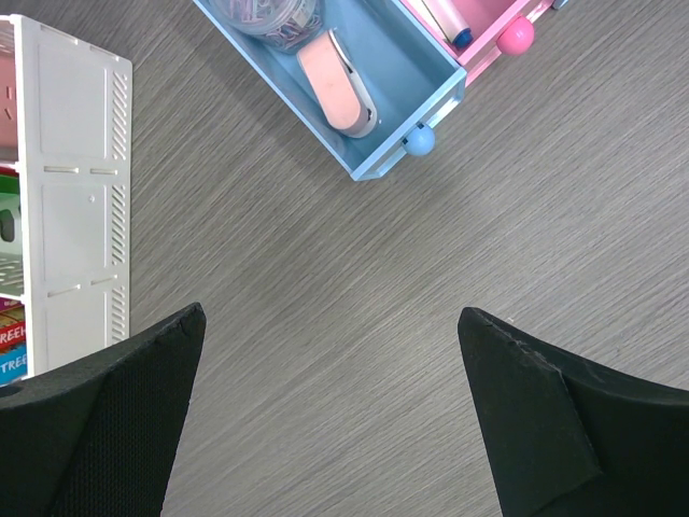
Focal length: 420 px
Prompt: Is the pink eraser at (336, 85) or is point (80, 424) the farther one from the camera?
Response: the pink eraser at (336, 85)

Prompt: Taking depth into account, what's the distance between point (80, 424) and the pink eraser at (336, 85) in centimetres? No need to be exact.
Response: roughly 22 centimeters

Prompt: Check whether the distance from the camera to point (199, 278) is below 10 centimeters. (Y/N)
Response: N

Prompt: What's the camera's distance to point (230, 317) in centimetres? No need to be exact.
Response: roughly 33 centimeters

